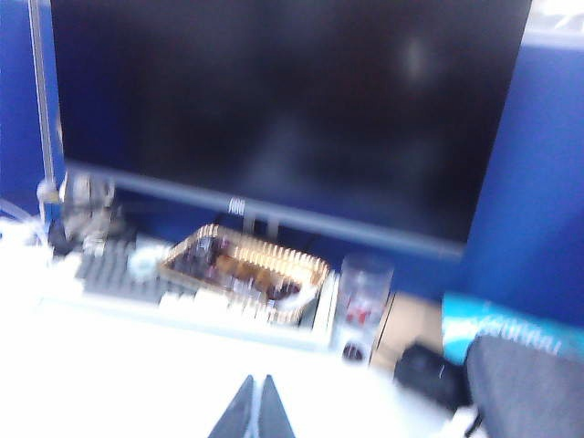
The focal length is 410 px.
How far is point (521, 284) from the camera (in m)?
0.623
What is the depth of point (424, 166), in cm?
49.7
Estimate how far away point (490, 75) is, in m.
0.443
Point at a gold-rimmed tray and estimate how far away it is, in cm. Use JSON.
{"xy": [245, 260], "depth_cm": 66.3}
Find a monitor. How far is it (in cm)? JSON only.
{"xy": [292, 119], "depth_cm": 52.7}
